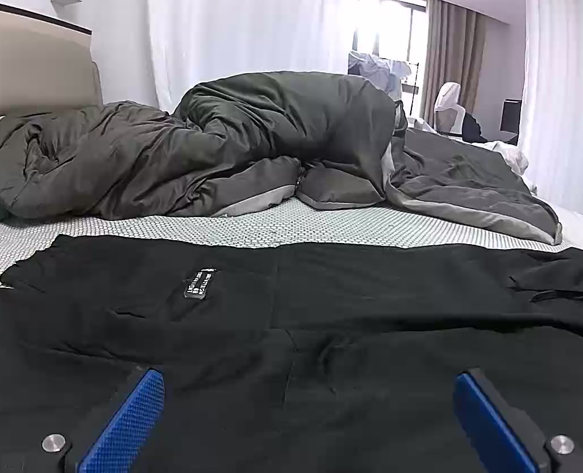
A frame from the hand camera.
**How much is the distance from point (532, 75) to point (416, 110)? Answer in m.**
Around 2.120m.

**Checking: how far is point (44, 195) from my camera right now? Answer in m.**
Around 0.716m.

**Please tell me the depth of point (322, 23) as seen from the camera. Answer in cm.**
Around 191.0cm.

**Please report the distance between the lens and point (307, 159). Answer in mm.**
Around 976mm.

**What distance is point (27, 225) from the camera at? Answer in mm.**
Around 703mm.

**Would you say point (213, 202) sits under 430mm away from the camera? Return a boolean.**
False

